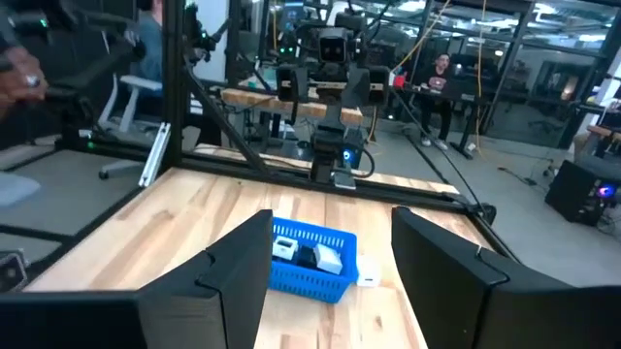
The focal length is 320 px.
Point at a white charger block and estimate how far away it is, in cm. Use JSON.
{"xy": [326, 256], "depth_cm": 46.6}
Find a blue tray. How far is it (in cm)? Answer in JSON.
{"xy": [317, 285], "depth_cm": 42.1}
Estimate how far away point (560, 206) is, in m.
2.941
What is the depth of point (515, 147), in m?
4.550
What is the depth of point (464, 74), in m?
4.310
